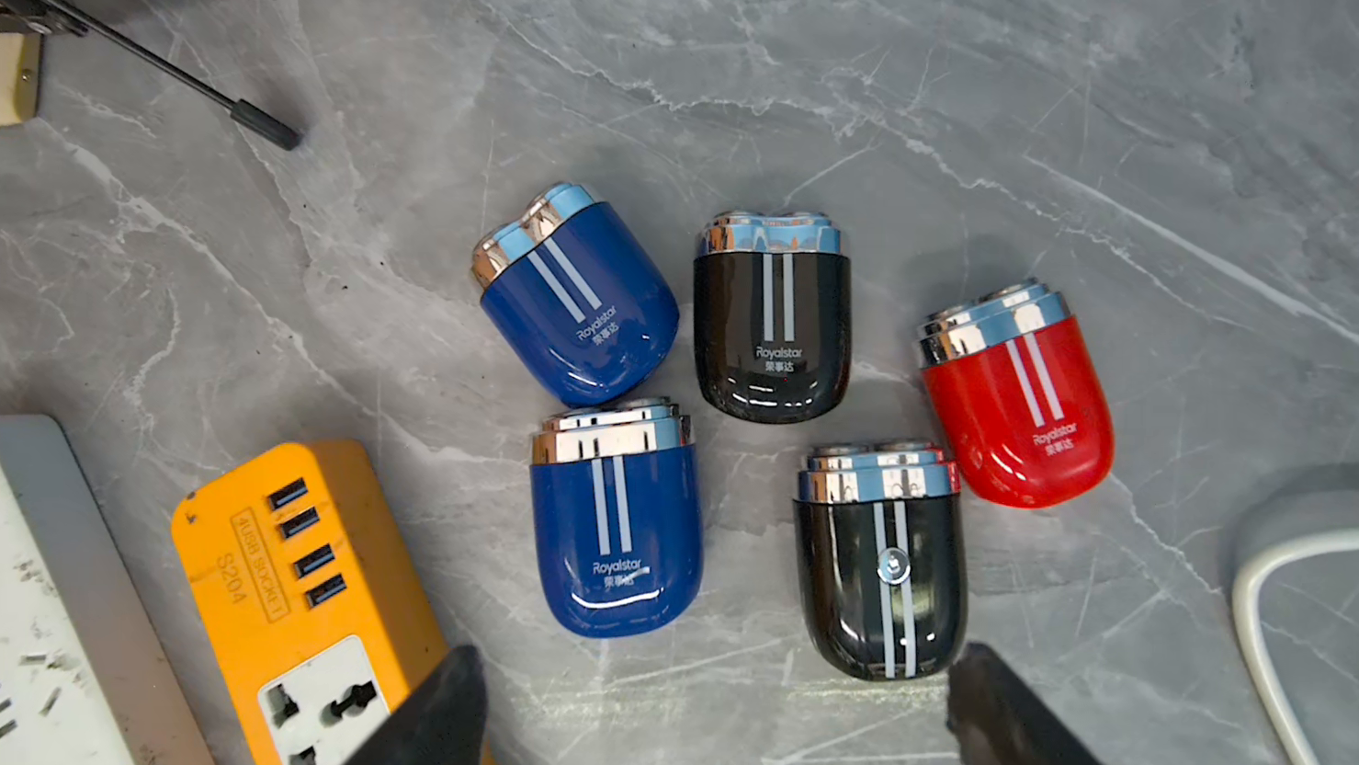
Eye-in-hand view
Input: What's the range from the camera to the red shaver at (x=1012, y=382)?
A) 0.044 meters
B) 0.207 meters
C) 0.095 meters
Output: B
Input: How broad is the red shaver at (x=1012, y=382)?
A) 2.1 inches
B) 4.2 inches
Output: A
